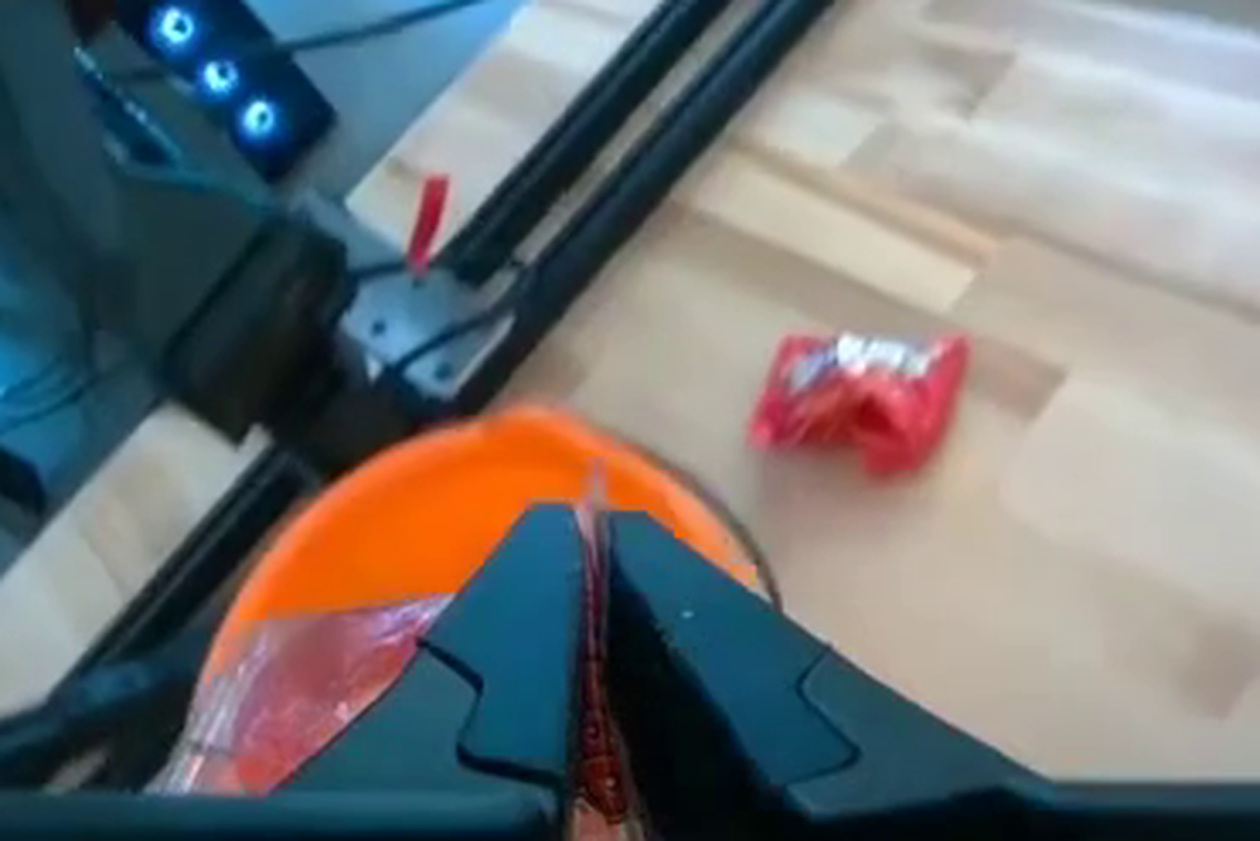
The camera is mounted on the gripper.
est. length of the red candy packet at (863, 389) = 69 mm
